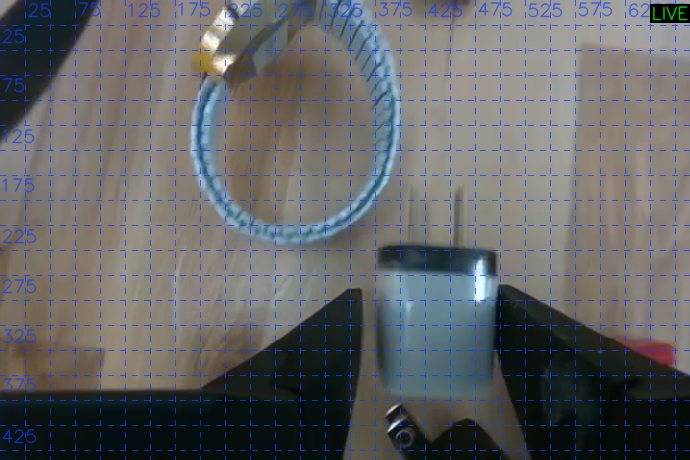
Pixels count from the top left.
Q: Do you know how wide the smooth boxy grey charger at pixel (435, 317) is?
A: A grasp on the smooth boxy grey charger at pixel (435, 317) requires a jaw opening of about 1.1 inches.
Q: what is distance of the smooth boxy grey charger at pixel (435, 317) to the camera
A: The estimated depth of the smooth boxy grey charger at pixel (435, 317) from the camera is 3.7 inches.
